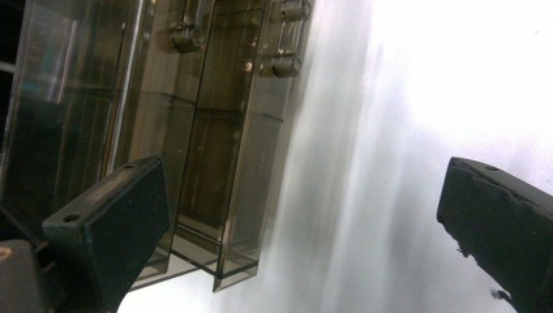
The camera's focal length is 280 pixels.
Operator: Depth to the spot at pixel (301,228), please.
Robot: 17.6 centimeters.
Operator: How much depth separates the spot near (162,118) from the spot at pixel (262,166)?
Robot: 5.4 centimeters.
Operator: Work out how far the spot at pixel (476,279) is from the spot at pixel (262,166).
Robot: 11.8 centimeters.
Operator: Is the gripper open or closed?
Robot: It's open
Operator: What's the straight distance from the spot at pixel (347,185) over to the spot near (162,118)?
Robot: 10.5 centimeters.
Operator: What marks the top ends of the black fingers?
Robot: Small round holes
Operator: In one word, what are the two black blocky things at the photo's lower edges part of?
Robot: Gripper
